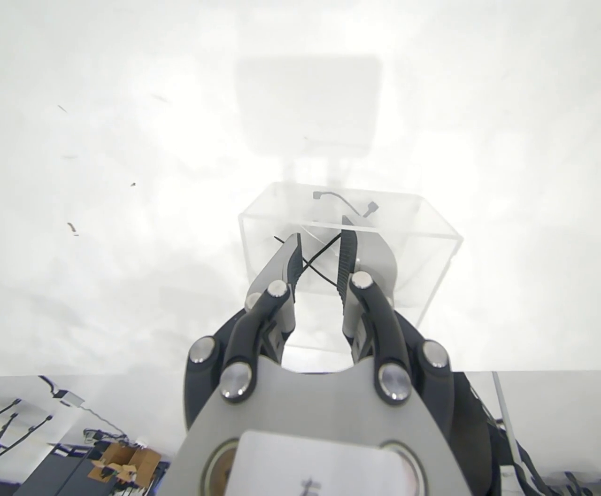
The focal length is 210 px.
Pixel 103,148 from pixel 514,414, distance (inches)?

102.2 inches.

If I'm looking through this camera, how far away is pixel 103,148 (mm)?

126 millimetres.

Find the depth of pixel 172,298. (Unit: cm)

19.5 centimetres.

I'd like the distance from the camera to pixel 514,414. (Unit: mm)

1576 millimetres.

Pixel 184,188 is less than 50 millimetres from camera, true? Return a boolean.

False

